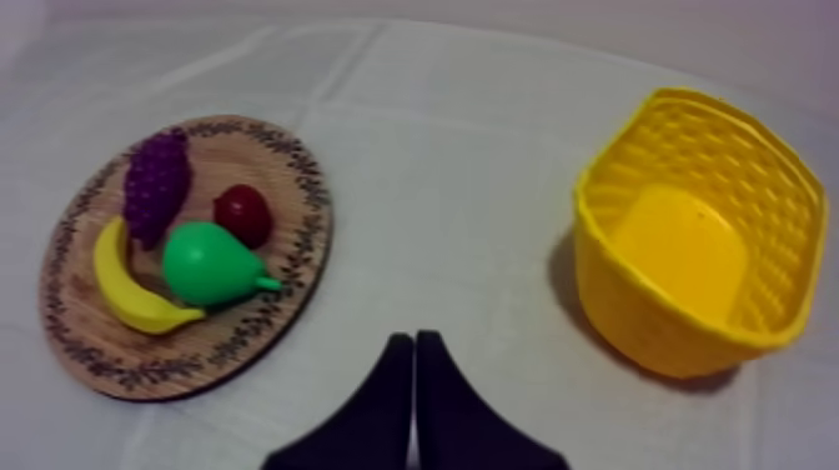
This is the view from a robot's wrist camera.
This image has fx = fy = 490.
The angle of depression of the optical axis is 55°.
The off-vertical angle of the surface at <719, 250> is 89°.
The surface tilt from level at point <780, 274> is 75°.
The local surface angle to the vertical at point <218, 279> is 32°.
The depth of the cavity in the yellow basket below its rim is 10 centimetres.
